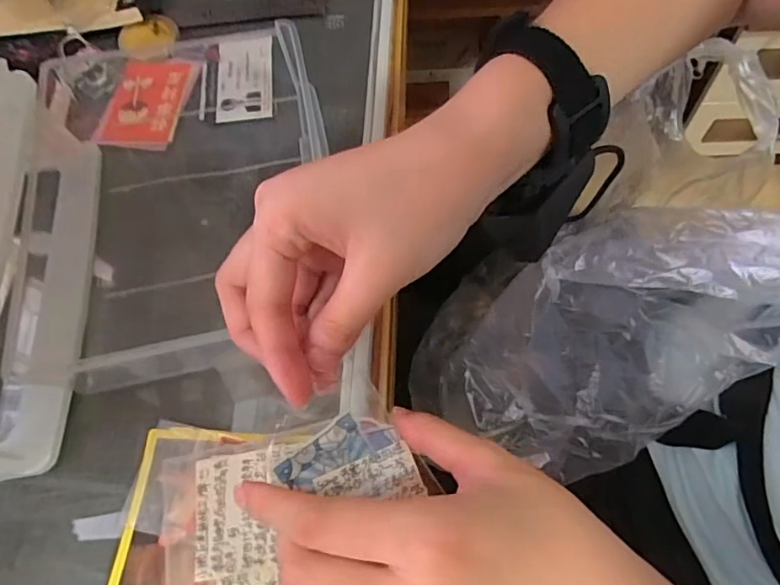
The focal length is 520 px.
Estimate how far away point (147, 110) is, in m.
0.402
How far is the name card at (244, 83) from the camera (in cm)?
41.3
